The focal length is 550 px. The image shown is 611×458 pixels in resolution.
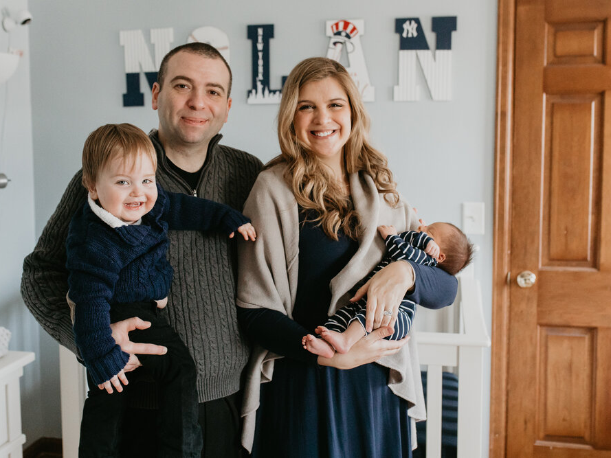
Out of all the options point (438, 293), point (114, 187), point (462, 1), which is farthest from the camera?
point (462, 1)

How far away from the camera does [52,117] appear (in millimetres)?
2769

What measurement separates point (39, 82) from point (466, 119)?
6.87 ft

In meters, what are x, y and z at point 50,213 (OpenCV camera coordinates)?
(-1.29, -0.08, 2.79)

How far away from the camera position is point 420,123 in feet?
8.11

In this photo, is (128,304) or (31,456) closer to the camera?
(128,304)

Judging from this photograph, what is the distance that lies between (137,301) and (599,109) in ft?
6.96

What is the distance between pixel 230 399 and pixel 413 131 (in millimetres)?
1534

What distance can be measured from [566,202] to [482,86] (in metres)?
0.64

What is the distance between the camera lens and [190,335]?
135cm

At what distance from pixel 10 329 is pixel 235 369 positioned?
5.76 ft

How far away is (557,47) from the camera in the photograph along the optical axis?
2376 mm

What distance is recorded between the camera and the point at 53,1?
8.95 feet

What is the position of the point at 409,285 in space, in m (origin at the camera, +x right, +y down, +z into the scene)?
(0.26, 0.14, 1.38)

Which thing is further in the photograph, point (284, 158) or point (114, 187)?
point (284, 158)

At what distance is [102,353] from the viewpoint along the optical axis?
117cm

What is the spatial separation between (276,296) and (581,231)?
5.53ft

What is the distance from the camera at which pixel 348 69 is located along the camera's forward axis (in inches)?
97.7

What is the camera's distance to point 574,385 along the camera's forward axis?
248 centimetres

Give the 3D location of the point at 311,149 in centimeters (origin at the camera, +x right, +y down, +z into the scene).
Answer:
(2, -21, 146)

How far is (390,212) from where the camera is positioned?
1520mm

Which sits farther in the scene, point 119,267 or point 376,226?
point 376,226

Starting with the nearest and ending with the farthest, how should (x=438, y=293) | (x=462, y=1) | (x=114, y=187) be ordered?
(x=114, y=187), (x=438, y=293), (x=462, y=1)
